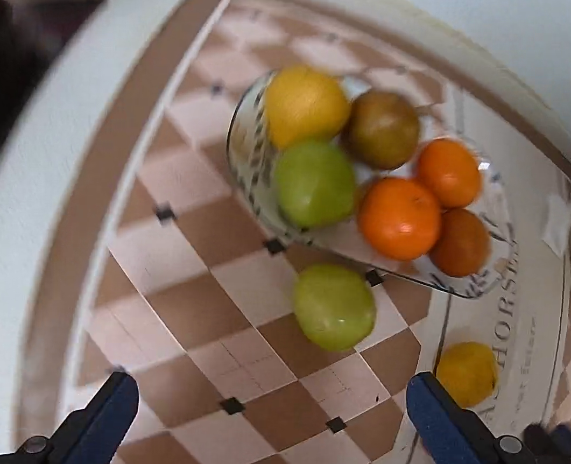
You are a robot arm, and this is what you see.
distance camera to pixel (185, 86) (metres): 0.257
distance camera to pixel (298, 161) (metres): 0.208
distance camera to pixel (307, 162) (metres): 0.206
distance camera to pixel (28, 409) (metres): 0.166
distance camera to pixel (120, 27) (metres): 0.260
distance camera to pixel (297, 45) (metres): 0.296
